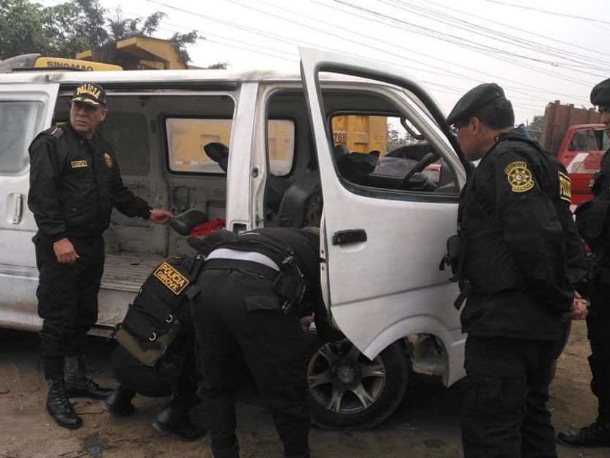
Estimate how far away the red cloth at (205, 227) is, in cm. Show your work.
Edges: (189, 235), (225, 222)
Physical span ~ 30.8 cm
Apparent span = sqrt((225 - 189)**2 + (235 - 222)**2) = 38 px
Focal length ~ 600 px
Depth = focal length * physical span / apparent span = 600 * 30.8 / 38 = 486.3 cm
